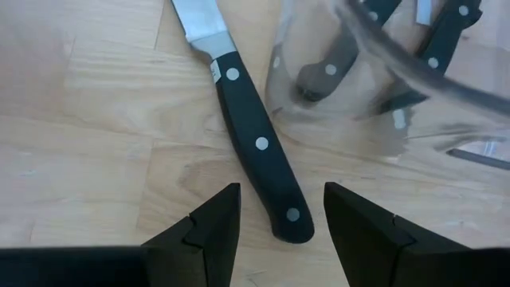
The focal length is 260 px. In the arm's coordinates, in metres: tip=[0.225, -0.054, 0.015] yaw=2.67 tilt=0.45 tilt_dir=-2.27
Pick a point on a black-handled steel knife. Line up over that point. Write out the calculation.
Black-handled steel knife: at (259, 143)
Where the gripper would land: (274, 188)
Offset right in the image ≈ -0.008 m
Offset up in the image ≈ 0.022 m
Image right, in the arm's axes = (cos(yaw), sin(yaw)) = (cos(2.67), sin(2.67)) = (-0.891, 0.454)
Image up, in the arm's axes = (-sin(yaw), cos(yaw)) = (-0.454, -0.891)
Move = offset right × image right + offset up × image up = -0.008 × (-0.891, 0.454) + 0.022 × (-0.454, -0.891) = (-0.003, -0.023) m
Target = tip + move = (0.225, -0.054) + (-0.003, -0.023) = (0.222, -0.077) m
Distance to move = √((-0.003)² + (-0.023)²) = 0.023 m
Lined up before moving (within 0.02 m)? 0.023 ≥ 0.02, so no
